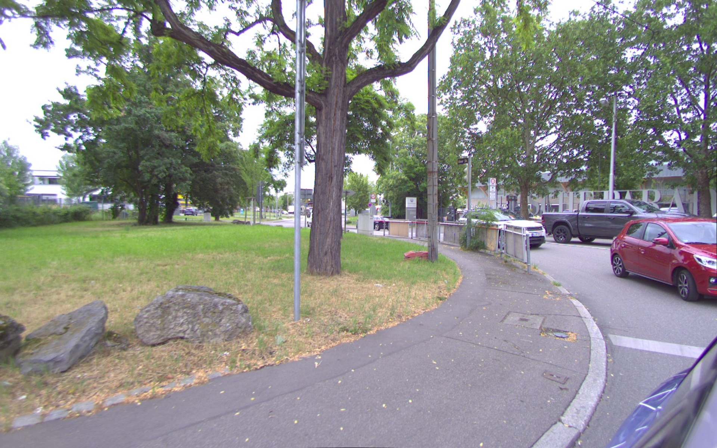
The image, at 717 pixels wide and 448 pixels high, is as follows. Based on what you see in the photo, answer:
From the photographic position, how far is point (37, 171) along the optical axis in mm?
59787

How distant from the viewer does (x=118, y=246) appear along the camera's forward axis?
11.3 metres

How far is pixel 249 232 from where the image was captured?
17.5m

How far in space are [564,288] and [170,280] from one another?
784cm

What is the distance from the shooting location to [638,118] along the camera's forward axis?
2216cm

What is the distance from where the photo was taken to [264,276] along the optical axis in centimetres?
724

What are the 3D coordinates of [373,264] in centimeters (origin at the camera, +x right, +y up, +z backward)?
(48, -105, -910)

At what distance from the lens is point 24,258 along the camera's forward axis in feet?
27.3

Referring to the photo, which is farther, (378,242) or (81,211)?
(81,211)

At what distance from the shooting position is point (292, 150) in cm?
1360

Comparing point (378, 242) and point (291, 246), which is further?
point (378, 242)

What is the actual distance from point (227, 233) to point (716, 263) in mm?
15920

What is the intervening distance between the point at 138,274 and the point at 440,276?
19.8 ft

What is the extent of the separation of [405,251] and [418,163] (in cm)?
3174

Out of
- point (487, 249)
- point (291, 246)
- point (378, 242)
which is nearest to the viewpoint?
point (291, 246)

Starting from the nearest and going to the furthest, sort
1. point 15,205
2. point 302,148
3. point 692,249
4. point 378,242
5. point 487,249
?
1. point 302,148
2. point 692,249
3. point 487,249
4. point 378,242
5. point 15,205

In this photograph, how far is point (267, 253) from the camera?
10.7 meters

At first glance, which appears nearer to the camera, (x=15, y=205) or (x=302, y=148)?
(x=302, y=148)

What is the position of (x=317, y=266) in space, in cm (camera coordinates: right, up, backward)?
(-74, -92, -760)

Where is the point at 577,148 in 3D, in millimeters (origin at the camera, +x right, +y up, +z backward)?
(19413, 5971, -32174)

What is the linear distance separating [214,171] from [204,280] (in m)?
22.7

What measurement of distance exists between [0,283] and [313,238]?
5.23 meters

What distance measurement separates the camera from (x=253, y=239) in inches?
591
